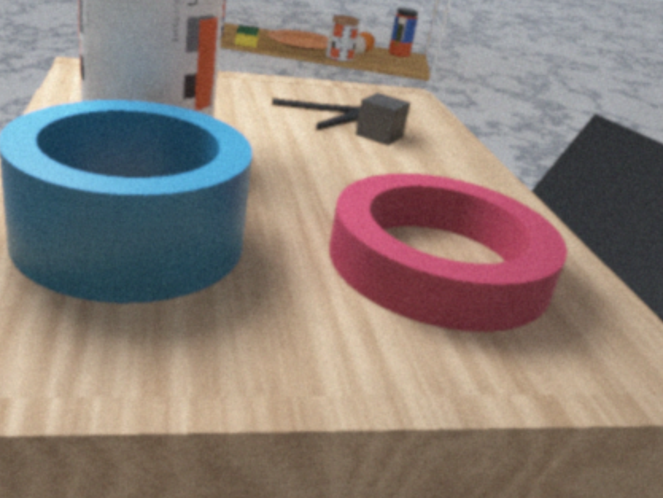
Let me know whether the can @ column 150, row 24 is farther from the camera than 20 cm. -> yes
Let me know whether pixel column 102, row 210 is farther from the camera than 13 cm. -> yes
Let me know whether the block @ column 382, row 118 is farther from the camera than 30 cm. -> yes
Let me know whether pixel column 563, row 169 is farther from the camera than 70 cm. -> yes
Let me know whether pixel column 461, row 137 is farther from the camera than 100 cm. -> no
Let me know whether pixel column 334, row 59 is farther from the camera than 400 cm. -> no
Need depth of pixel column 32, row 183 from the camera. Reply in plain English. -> In camera coordinates, pixel column 32, row 183 has a depth of 24.8 cm.
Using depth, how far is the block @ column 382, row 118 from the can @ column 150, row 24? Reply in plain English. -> The actual distance between the block @ column 382, row 118 and the can @ column 150, row 24 is close to 18.4 cm.
